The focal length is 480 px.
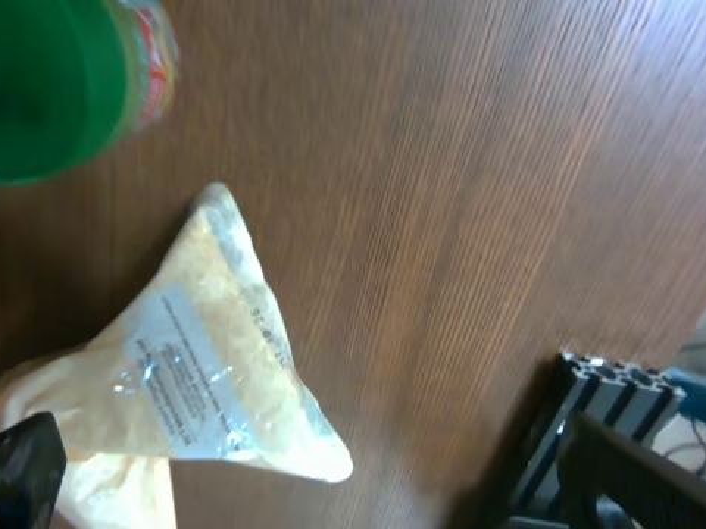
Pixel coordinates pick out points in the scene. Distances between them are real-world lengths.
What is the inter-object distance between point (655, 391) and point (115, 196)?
0.29 metres

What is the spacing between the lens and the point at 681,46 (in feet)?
0.66

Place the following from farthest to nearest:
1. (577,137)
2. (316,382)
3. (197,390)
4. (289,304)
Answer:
(316,382), (289,304), (577,137), (197,390)

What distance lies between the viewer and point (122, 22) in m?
0.14

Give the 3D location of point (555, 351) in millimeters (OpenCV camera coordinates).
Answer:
(110, 48, 269)

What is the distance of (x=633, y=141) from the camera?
21.8 centimetres

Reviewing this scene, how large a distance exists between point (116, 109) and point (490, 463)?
28.8cm

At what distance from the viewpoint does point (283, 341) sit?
221 millimetres

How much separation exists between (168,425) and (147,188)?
0.358 feet

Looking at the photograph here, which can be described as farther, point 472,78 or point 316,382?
point 316,382

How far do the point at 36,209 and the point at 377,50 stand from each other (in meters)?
0.18

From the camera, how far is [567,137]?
0.22 m

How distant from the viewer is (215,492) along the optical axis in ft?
1.04

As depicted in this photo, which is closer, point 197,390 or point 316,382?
point 197,390

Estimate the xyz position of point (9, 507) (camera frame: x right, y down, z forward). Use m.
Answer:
(-0.056, 0.040, 0.073)

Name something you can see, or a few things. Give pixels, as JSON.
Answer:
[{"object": "black metal rail", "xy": [600, 415]}]

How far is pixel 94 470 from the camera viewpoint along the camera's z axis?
8.32 inches

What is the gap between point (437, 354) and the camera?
0.27 metres
